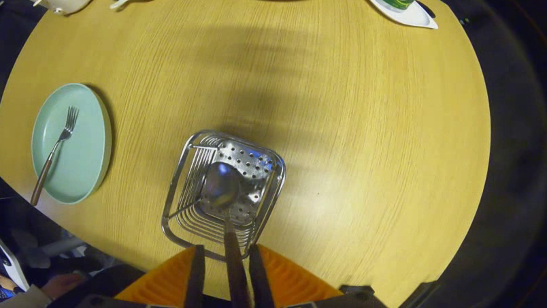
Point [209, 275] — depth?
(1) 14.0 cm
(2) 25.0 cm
(2)
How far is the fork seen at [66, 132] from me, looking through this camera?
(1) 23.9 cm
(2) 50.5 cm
(1)
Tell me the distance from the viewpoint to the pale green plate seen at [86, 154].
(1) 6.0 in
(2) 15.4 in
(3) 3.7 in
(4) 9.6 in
(4)
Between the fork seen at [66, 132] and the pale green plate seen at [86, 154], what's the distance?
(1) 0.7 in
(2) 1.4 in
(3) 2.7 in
(3)
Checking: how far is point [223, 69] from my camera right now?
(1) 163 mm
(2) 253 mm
(2)
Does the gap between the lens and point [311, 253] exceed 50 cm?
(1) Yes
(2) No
(2)
